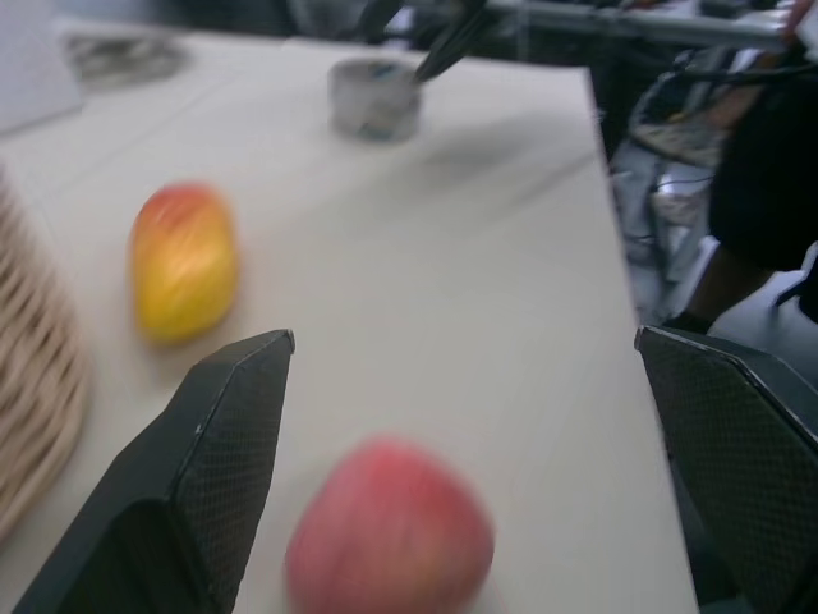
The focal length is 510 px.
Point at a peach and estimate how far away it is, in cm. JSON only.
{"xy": [390, 539], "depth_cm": 13.1}
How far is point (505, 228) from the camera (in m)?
0.341
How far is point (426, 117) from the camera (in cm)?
48.6
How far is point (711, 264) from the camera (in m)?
1.055
